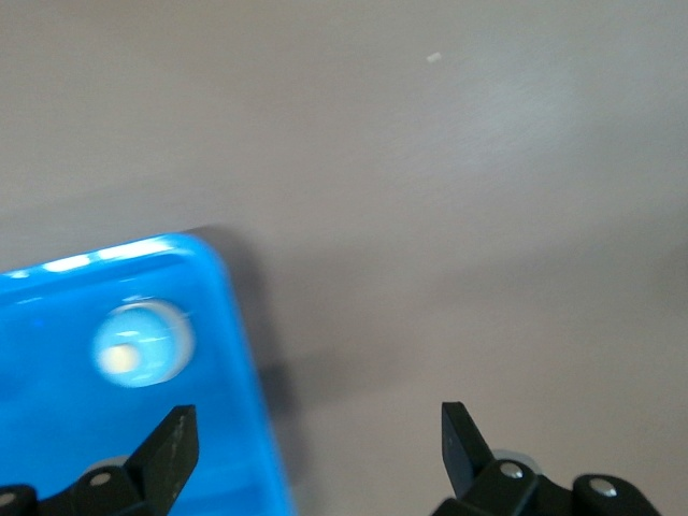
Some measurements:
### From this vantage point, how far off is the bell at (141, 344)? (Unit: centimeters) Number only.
28.5

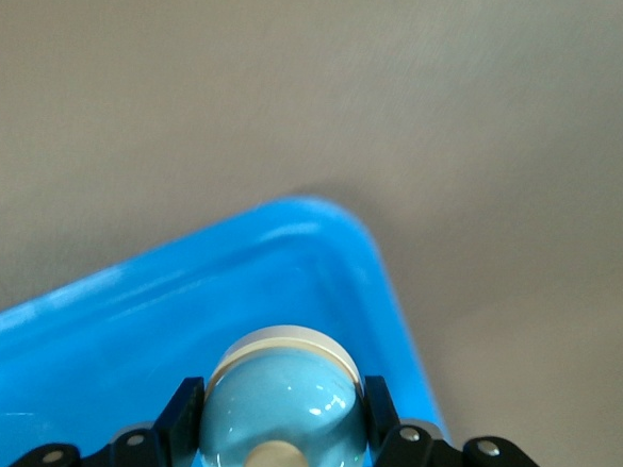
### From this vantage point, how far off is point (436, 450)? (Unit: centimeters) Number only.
10.9

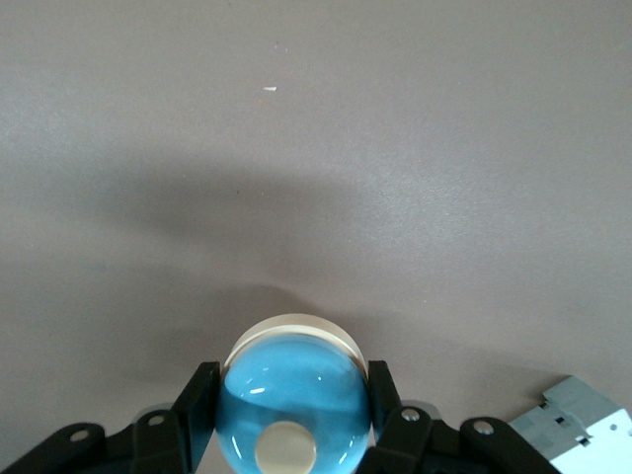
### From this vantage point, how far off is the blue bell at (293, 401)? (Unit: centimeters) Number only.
12.6

